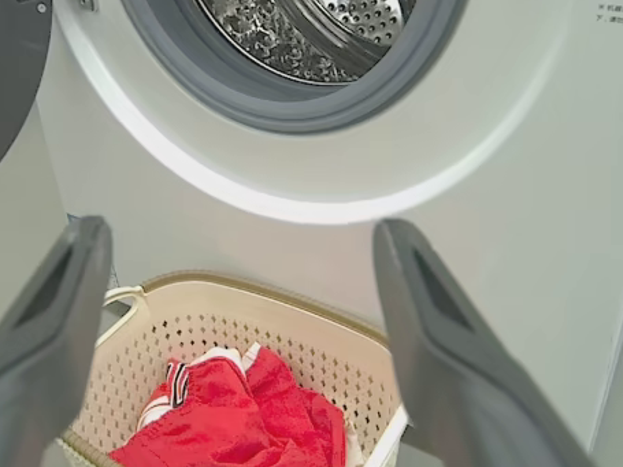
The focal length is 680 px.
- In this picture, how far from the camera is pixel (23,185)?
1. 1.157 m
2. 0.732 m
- 1
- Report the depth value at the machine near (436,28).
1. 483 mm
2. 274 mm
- 1
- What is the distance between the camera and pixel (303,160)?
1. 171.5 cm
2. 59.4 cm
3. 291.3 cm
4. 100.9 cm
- 2
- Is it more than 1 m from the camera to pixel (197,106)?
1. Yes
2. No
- 2
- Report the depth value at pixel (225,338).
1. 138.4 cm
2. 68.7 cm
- 2
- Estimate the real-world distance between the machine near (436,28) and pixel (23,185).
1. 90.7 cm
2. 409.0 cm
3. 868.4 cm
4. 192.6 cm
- 1
